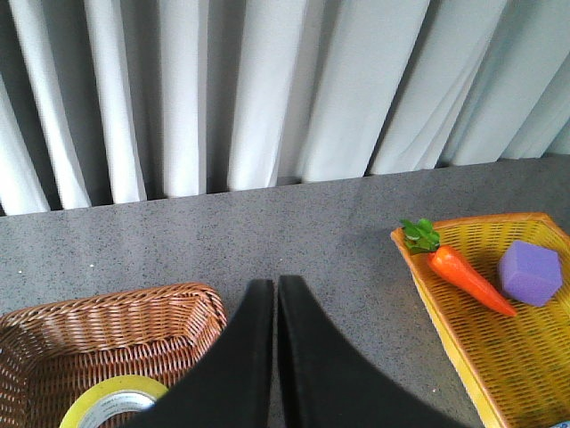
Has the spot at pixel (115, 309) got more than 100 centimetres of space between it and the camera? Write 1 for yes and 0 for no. 0
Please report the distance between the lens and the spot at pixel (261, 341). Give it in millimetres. I'd say 80 millimetres.
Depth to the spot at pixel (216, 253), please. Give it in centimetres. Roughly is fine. About 64 centimetres from the camera.
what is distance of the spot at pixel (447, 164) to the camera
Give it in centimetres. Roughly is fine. I'd say 88 centimetres.
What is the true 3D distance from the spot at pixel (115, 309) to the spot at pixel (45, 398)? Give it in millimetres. 107 millimetres
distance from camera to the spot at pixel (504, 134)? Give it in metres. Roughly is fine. Estimated at 0.85 metres.
